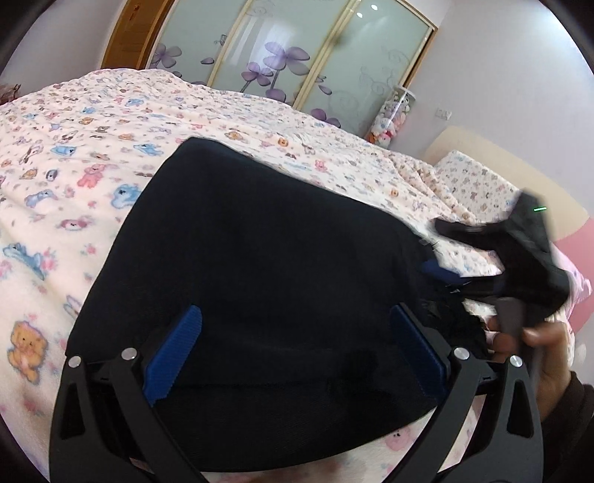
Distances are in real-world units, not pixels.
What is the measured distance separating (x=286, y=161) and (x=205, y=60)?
1993 millimetres

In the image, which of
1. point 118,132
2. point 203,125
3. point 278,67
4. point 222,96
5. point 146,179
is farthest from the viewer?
point 278,67

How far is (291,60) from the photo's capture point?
156.5 cm

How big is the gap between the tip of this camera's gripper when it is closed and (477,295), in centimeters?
20.8

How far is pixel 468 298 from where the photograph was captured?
0.20m

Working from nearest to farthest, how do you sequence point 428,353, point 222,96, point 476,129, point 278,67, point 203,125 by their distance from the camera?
point 428,353 → point 203,125 → point 222,96 → point 476,129 → point 278,67

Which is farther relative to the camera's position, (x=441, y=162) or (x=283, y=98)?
(x=283, y=98)

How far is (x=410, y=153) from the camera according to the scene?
5.306ft

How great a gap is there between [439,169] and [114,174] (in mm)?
1354

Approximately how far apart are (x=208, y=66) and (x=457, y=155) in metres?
2.08

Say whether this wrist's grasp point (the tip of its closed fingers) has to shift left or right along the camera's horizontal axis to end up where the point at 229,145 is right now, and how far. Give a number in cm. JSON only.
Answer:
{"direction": "left", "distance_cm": 10.9}

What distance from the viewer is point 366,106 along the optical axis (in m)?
1.91

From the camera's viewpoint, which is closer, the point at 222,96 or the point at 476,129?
the point at 222,96

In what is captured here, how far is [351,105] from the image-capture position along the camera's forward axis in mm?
1897

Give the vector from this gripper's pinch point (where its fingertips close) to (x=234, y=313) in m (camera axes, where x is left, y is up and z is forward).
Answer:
(0.036, -0.007, -0.006)

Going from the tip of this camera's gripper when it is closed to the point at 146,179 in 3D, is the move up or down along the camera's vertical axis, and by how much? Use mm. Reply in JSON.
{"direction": "up", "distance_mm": 96}

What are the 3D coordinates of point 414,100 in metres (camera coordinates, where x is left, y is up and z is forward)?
(-1.113, 1.340, 1.633)

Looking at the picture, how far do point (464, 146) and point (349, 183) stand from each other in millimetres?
1257

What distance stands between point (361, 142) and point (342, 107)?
118.3 centimetres

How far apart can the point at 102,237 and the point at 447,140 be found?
172.8 centimetres

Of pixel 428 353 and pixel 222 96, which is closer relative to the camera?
pixel 428 353

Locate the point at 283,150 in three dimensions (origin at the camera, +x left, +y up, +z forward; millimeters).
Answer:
(27, 181, 424)

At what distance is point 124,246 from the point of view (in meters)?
0.10

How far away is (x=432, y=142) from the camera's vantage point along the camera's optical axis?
1.42 meters

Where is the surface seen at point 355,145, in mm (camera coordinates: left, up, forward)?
(-282, 460, 997)

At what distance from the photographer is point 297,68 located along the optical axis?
5.322ft

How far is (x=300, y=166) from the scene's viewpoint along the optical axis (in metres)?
0.39
